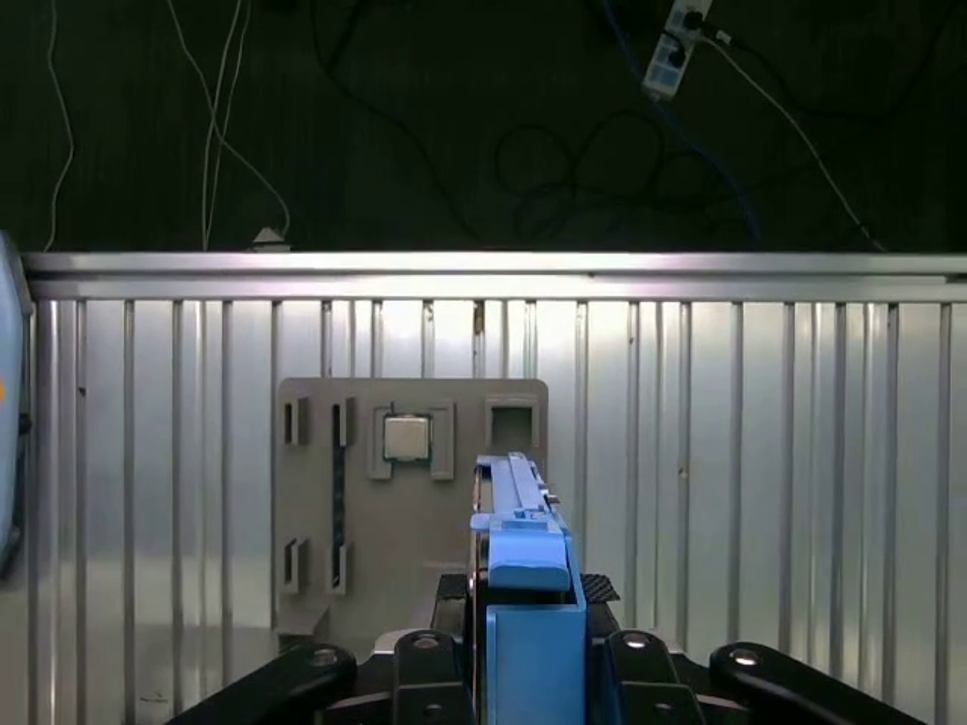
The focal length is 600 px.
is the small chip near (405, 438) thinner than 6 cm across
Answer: yes
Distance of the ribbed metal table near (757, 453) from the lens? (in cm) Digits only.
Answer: 46
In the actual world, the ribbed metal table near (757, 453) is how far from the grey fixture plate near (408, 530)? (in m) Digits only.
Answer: 0.28
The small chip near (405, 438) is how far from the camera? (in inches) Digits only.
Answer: 18
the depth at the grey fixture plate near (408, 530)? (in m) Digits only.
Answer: 0.46
